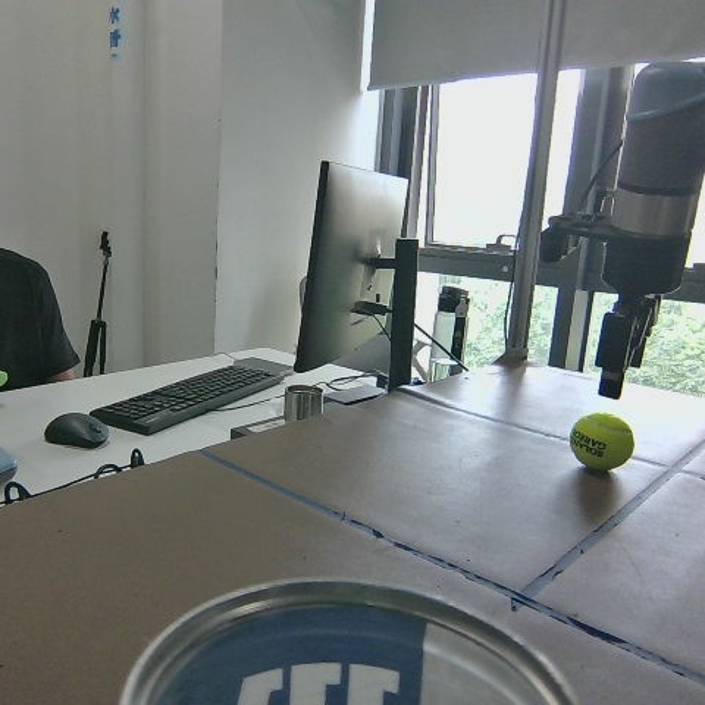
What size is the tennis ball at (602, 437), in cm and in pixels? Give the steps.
Real size ≈ 6.5 cm
Endpoints: (602, 413), (602, 470)
Size in pixels = 470 − 413 = 57 px
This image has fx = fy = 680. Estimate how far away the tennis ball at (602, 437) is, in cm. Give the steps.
Distance from the camera = focal length × real size / size in pixels = 680 × 6.5 / 57 = 77.5 cm
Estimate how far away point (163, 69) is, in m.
2.39
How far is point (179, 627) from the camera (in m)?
0.47
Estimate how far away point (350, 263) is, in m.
1.15
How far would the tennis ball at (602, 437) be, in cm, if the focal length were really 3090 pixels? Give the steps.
Distance from the camera = focal length × real size / size in pixels = 3090 × 6.5 / 57 = 352.4 cm
